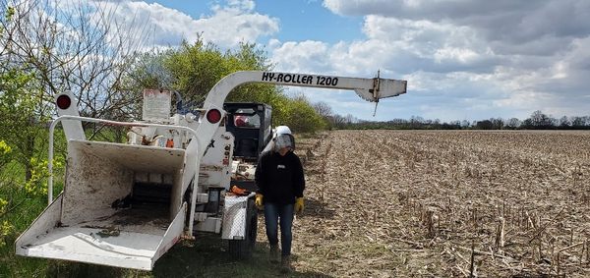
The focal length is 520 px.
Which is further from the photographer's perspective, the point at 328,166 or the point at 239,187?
the point at 328,166

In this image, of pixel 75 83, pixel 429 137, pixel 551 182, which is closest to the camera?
pixel 75 83

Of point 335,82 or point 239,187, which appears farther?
point 239,187

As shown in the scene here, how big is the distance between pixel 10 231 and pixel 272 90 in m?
18.3

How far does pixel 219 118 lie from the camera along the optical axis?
563cm

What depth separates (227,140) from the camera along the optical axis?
7242 millimetres

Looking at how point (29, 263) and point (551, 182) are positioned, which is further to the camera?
point (551, 182)

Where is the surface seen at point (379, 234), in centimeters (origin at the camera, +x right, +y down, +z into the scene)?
(141, 159, 868)

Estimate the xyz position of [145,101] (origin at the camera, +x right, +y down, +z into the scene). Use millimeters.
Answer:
(-1867, -465, 6465)

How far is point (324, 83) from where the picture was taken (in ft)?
25.5

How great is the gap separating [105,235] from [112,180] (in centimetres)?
113

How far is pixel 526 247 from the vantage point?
24.9 ft

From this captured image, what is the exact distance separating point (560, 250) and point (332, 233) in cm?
345

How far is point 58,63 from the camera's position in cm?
843

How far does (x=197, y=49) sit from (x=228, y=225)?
38.2 feet

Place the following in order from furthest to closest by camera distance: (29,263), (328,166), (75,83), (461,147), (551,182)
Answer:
(461,147)
(328,166)
(551,182)
(75,83)
(29,263)

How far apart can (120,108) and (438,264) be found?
6.30m

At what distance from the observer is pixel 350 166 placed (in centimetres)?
2038

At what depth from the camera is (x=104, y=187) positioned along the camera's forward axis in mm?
6246

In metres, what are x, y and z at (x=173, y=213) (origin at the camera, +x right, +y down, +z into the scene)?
(-1.45, 0.89, 6.20)

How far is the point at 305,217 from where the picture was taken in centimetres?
1019

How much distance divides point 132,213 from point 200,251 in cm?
121

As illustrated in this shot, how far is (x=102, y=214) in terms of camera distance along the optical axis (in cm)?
620
